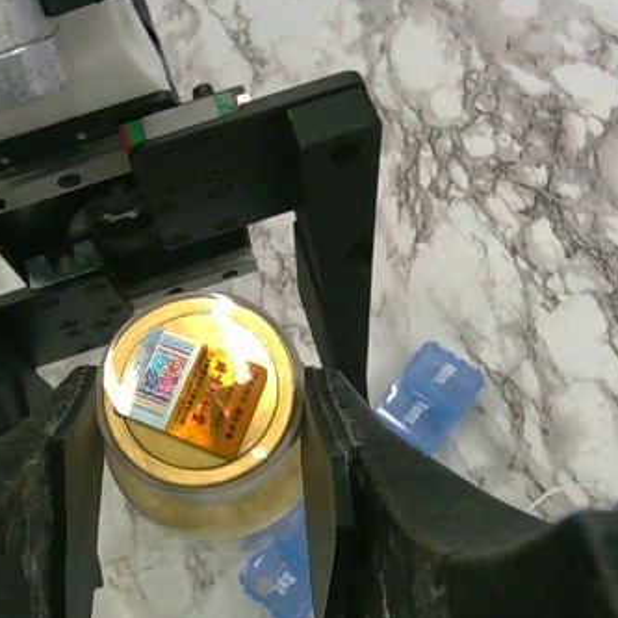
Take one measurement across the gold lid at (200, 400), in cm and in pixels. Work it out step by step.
Real size ≈ 3.7 cm
Opposite edges: (200, 296), (200, 487)
Size in the image = 487 − 296 = 191 px
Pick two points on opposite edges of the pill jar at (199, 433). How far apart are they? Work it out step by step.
Real size ≈ 4.7 cm
Opposite edges: (199, 296), (199, 537)
Size in the image = 537 − 296 = 241 px
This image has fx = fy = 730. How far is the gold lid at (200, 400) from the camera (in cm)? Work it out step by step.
Depth = focal length × real size / size in the image = 730 × 3.7 / 191 = 14.1 cm
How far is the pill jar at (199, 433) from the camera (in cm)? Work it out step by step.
Depth = focal length × real size / size in the image = 730 × 4.7 / 241 = 14.2 cm
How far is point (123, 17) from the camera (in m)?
0.163
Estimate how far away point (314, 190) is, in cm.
18.2
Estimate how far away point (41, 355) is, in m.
0.250
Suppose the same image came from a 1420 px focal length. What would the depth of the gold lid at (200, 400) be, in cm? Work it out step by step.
Depth = focal length × real size / size in the image = 1420 × 3.7 / 191 = 27.5 cm
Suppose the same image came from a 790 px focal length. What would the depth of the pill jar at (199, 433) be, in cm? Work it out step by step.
Depth = focal length × real size / size in the image = 790 × 4.7 / 241 = 15.4 cm
